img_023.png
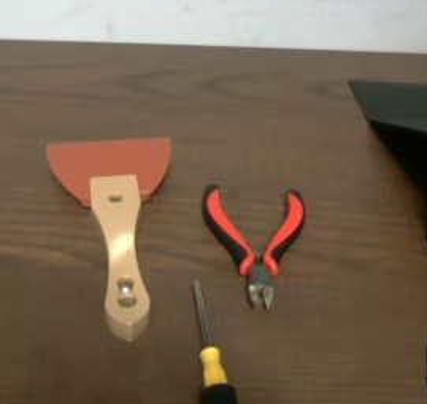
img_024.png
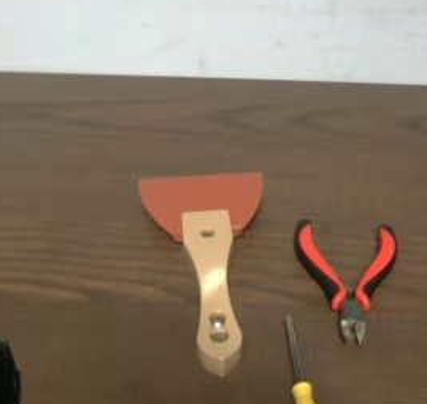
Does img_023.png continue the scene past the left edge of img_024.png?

no

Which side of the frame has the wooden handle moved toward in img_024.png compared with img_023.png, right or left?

right

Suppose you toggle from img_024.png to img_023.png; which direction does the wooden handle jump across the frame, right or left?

left

